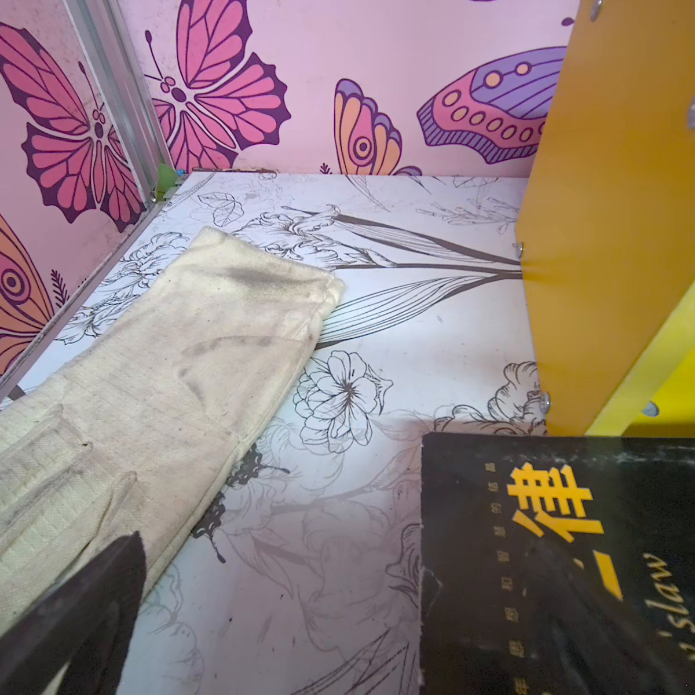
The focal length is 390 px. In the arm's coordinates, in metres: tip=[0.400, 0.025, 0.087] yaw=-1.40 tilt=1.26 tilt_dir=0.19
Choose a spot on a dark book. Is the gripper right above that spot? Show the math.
Dark book: at (628, 566)
Going straight down, the gripper lands at: (340, 639)
Error right in the image ≈ 0.092 m
Error up in the image ≈ 0.009 m
Image right, in the arm's axes = (cos(yaw), sin(yaw)) = (cos(-1.40), sin(-1.40)) = (0.170, -0.985)
Image up, in the arm's axes = (-sin(yaw), cos(yaw)) = (0.985, 0.170)
Move = error right × image right + error up × image up = 0.092 × (0.170, -0.985) + 0.009 × (0.985, 0.170) = (0.025, -0.089) m
New position = tip + move = (0.400, 0.025) + (0.025, -0.089) = (0.425, -0.064) m
Length of the move = √(0.025² + (-0.089)²) = 0.092 m
Lined up (within 0.02 m)? 0.092 ≥ 0.02, so no
